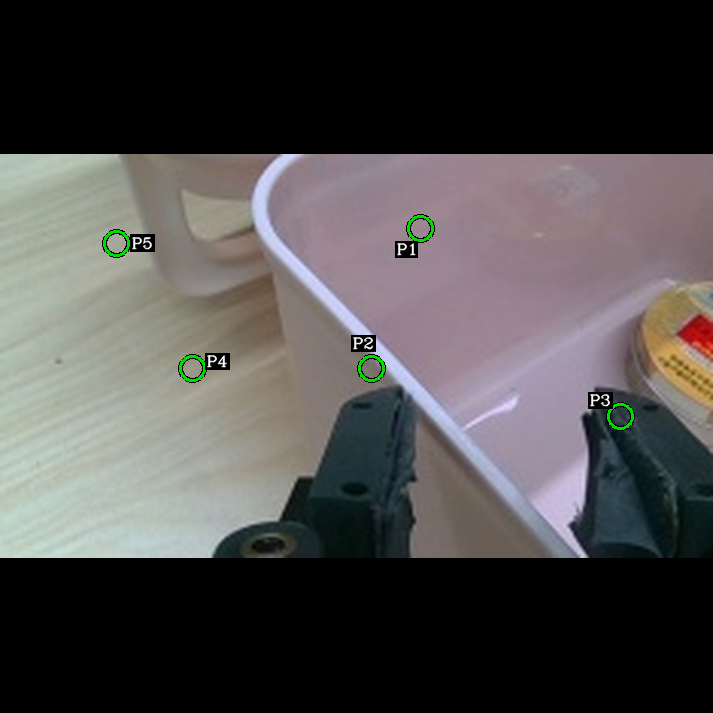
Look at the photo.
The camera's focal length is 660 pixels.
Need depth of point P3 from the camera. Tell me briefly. Along the camera's viewing axis, point P3 is 8.9 cm out.
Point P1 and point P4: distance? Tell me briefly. Point P1 and point P4 are 12.0 cm apart.
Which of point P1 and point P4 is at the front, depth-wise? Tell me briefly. Out of point P1 and point P4, closest to the camera is point P1.
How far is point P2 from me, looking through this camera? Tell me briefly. The camera sees point P2 at a depth of 10.9 cm.
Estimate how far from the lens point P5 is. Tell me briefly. Along the camera's viewing axis, point P5 is 32.1 cm out.
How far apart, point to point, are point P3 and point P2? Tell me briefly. The direct distance between point P3 and point P2 works out to 4.1 cm.
